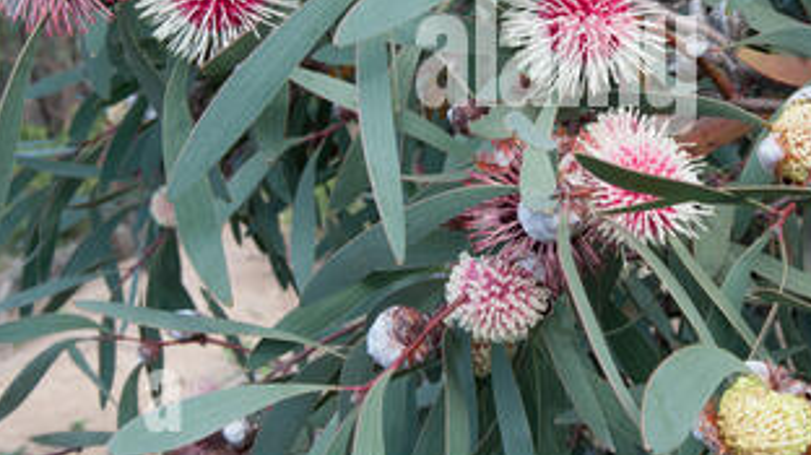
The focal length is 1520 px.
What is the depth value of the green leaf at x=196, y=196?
About 33.6 cm.
